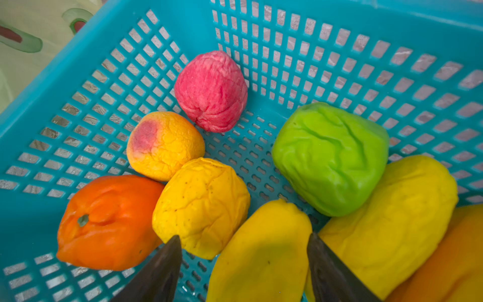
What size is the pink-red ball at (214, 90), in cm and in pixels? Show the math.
Real size ≈ 6.2 cm
Opposite edges: (188, 117), (238, 67)
Size in the image = √((238 − 188)² + (117 − 67)²) = 71 px
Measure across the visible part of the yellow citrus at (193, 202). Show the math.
Real size ≈ 5.8 cm
Opposite edges: (167, 182), (234, 232)
Size in the image = √((234 − 167)² + (232 − 182)²) = 84 px
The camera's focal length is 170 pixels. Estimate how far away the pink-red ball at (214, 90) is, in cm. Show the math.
Distance from the camera = focal length × real size ÷ size in the image = 170 × 6.2 ÷ 71 = 14.8 cm
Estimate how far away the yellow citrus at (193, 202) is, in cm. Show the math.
Distance from the camera = focal length × real size ÷ size in the image = 170 × 5.8 ÷ 84 = 11.7 cm
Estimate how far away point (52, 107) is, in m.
0.114
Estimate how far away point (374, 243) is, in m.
0.099
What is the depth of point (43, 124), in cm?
11.4
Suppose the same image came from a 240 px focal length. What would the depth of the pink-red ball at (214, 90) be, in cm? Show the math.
Distance from the camera = focal length × real size ÷ size in the image = 240 × 6.2 ÷ 71 = 21.0 cm
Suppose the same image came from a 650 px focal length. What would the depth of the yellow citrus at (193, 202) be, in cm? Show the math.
Distance from the camera = focal length × real size ÷ size in the image = 650 × 5.8 ÷ 84 = 44.9 cm
